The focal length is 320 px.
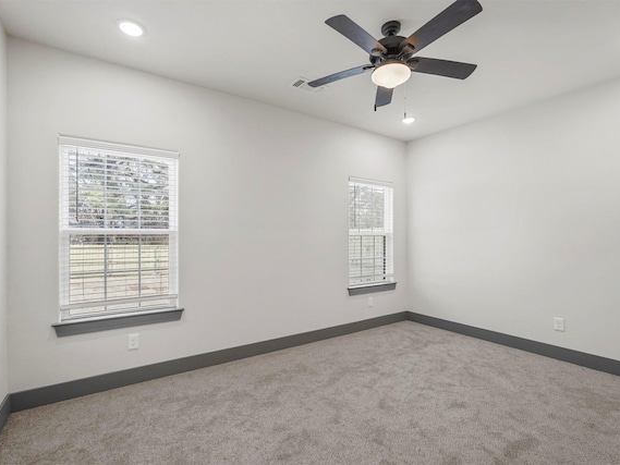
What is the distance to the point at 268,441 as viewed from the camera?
6.58 feet

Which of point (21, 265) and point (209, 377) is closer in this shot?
point (21, 265)

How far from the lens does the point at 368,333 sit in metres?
4.27

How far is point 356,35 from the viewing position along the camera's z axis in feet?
6.47

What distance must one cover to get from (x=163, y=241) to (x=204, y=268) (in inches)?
17.9

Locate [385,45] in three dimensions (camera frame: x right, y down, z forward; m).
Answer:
(0.50, -1.25, 2.15)

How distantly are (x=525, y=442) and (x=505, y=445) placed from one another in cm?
15

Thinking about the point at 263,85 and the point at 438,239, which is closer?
the point at 263,85

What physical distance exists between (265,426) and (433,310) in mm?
3275

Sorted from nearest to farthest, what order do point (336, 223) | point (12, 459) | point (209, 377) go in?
1. point (12, 459)
2. point (209, 377)
3. point (336, 223)

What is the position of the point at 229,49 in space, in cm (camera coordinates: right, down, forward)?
(-65, -146, 255)

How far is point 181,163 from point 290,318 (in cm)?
206

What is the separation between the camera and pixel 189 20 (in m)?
2.19

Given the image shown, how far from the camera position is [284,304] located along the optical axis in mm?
3686

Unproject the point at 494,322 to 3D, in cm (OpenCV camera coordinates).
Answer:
(225, 111, 401)

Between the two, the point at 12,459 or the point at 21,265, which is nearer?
the point at 12,459

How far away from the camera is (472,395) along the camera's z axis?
2623mm

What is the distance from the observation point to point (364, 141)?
4527 millimetres

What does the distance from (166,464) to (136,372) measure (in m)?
1.18

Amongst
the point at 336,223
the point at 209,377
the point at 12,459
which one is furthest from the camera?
the point at 336,223

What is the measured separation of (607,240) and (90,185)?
473cm

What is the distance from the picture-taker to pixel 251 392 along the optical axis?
2622mm

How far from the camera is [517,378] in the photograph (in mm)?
2971
